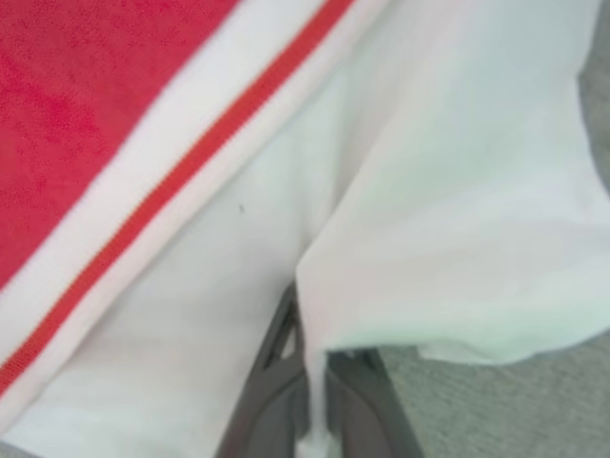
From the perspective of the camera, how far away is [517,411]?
10.9cm

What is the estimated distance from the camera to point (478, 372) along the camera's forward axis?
106 millimetres

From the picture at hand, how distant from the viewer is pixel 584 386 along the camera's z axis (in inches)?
4.24

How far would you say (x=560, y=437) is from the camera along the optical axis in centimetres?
11.2

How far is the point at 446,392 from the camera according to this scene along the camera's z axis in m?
0.107

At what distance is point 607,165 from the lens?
9.3 centimetres
